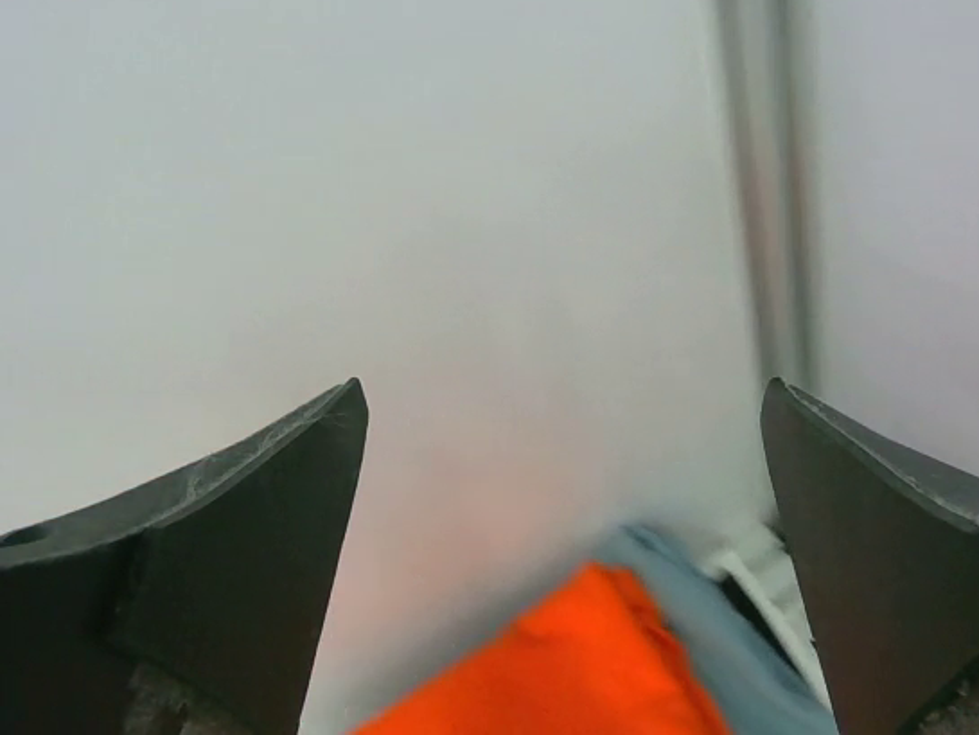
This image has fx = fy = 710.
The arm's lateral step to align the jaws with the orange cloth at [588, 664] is 1 centimeter right.
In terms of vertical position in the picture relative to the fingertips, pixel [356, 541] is further down.
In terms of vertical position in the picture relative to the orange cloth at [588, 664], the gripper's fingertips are further up.
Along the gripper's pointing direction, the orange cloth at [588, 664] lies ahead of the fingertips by 2 centimeters.
